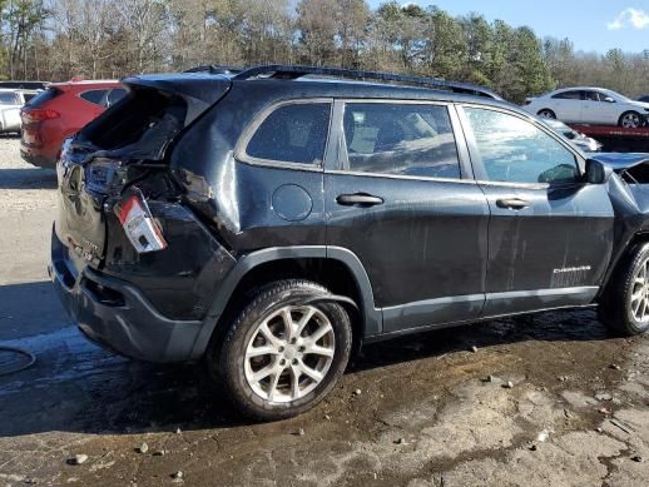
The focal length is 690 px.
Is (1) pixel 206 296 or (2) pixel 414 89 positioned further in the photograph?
(2) pixel 414 89

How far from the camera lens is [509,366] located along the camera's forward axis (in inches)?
184

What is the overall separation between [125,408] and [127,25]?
187 feet

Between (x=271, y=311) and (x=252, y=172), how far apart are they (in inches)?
28.3

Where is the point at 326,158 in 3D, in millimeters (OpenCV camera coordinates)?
(11, -464, 3747)

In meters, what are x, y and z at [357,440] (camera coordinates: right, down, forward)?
(0.17, 1.03, 3.62)

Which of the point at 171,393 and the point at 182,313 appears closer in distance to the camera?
the point at 182,313

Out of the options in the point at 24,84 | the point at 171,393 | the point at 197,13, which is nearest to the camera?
the point at 171,393

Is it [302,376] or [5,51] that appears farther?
[5,51]

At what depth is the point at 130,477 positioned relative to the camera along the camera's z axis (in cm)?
321

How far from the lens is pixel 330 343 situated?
386 cm

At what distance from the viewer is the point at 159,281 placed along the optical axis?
338cm

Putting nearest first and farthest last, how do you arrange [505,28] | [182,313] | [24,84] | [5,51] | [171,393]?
[182,313] < [171,393] < [24,84] < [5,51] < [505,28]

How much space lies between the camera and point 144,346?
342 cm

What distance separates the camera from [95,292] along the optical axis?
358cm

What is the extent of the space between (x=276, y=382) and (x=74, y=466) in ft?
3.43

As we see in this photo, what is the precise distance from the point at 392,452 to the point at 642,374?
6.98 ft

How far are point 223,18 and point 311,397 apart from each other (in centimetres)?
6564

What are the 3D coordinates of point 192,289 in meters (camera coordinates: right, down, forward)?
(-0.64, 0.23, 3.40)

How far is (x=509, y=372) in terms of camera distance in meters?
4.56

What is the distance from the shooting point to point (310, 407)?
386 cm

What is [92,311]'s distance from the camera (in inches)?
139

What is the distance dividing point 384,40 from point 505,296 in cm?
6637
